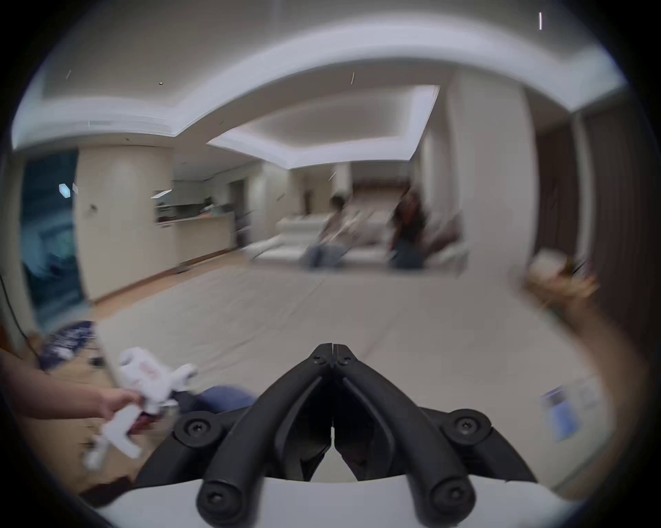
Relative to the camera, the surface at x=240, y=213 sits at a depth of 17.1 feet.
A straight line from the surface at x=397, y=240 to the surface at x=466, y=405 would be 6.1 feet long.
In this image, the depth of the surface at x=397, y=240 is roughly 6.6 feet.
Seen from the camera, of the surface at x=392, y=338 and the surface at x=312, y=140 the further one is the surface at x=312, y=140.
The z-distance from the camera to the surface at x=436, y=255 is 6.4 feet.
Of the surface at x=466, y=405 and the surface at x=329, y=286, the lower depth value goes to the surface at x=466, y=405.
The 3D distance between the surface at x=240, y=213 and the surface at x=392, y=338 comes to 18.7 feet.
